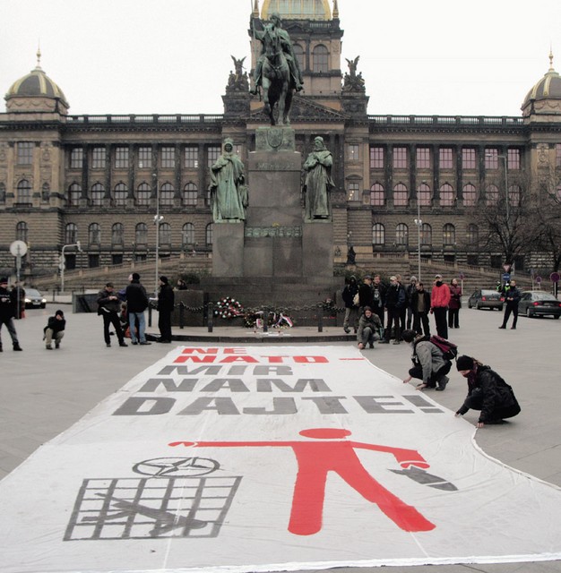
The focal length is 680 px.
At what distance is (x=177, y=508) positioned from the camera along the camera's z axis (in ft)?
17.1

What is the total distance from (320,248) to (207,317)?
426cm

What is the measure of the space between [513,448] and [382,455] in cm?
150

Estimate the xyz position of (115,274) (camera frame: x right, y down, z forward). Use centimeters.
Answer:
(-1653, -121, 6750)

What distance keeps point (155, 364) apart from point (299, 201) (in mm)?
10570

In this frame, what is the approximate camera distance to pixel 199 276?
4044cm

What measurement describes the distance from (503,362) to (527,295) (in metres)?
22.7

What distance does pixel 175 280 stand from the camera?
4278 centimetres

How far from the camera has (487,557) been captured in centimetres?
445

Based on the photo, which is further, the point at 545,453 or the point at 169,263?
the point at 169,263

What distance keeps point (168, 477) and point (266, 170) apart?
1749 centimetres

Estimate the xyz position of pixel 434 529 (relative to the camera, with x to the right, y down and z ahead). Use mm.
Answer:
(1112, 1761, 4887)

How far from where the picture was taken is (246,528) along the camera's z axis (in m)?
4.89

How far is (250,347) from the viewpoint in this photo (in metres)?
16.6

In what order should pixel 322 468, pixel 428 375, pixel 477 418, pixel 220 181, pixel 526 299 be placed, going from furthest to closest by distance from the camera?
pixel 526 299 > pixel 220 181 > pixel 428 375 > pixel 477 418 > pixel 322 468

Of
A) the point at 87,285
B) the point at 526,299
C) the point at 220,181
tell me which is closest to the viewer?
the point at 220,181

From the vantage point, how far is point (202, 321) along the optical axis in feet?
70.0

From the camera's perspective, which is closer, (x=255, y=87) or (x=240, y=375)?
(x=240, y=375)

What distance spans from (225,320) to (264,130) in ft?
22.2

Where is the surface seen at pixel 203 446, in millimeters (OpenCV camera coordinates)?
(-810, 1692, 7141)

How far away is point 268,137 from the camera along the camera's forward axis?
2284cm

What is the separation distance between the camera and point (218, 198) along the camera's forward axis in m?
22.0

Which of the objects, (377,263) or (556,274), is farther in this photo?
(377,263)
